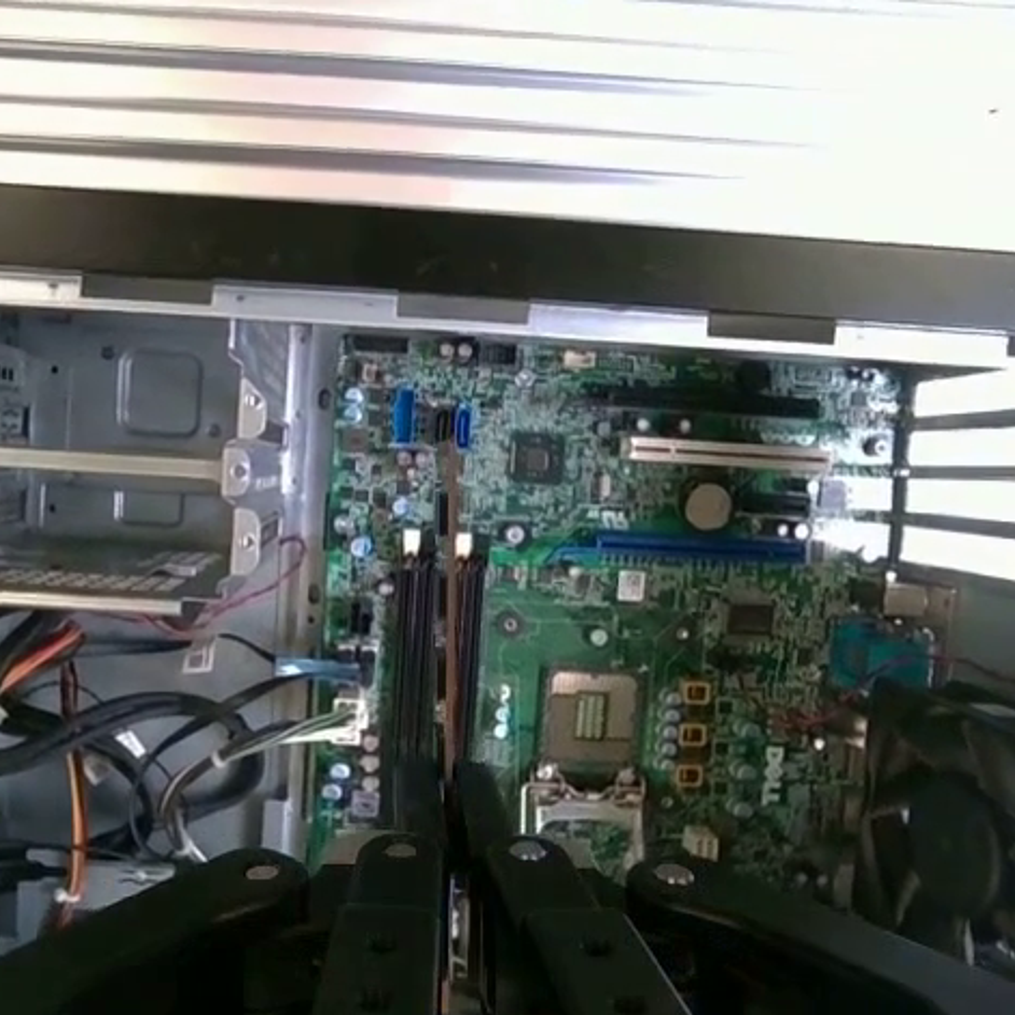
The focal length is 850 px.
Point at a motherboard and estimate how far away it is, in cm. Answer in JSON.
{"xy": [651, 533], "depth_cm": 36.3}
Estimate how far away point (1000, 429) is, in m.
0.31
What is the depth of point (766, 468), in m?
0.36
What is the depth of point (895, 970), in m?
0.09
